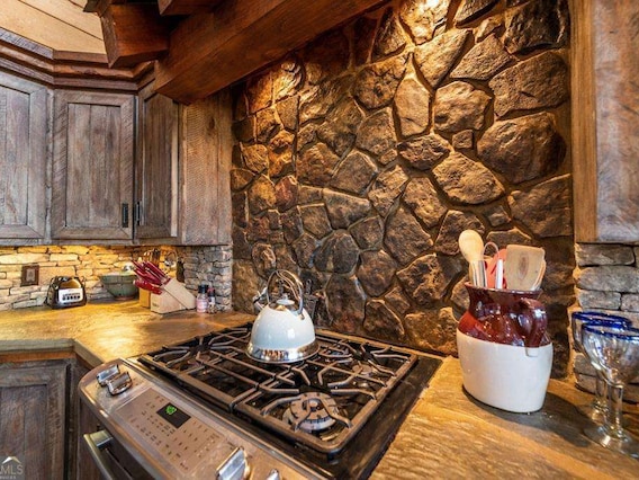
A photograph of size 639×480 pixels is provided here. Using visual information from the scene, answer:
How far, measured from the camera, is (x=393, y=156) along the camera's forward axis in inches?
45.0

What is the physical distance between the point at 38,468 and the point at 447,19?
2.42 meters

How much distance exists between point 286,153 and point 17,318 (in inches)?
68.7

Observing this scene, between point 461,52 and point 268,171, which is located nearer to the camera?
point 461,52

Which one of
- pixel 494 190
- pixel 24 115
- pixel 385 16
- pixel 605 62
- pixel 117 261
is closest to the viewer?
pixel 605 62

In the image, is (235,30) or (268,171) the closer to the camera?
(235,30)

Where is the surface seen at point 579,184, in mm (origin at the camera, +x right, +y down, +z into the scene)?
(664, -142, 761)

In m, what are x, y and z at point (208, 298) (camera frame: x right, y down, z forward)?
(-0.66, 0.34, 1.71)

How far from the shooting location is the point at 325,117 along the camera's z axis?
1342mm

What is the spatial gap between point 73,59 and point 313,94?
1.41m

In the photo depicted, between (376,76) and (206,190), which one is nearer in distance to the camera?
(376,76)

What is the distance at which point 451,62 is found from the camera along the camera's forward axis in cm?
102

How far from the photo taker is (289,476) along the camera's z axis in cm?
51

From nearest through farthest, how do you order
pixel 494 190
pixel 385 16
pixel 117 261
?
pixel 494 190 < pixel 385 16 < pixel 117 261

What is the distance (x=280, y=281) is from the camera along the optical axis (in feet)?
4.48

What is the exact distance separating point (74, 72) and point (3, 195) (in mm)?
776

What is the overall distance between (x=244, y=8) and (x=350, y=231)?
0.93 metres

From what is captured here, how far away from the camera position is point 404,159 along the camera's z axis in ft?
3.67

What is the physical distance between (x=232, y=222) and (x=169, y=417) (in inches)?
47.1

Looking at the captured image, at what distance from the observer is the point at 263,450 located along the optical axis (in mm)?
565

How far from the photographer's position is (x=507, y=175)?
92 centimetres

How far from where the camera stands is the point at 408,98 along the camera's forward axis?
3.62 feet

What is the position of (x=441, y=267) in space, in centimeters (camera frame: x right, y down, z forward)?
(43, 10, 103)
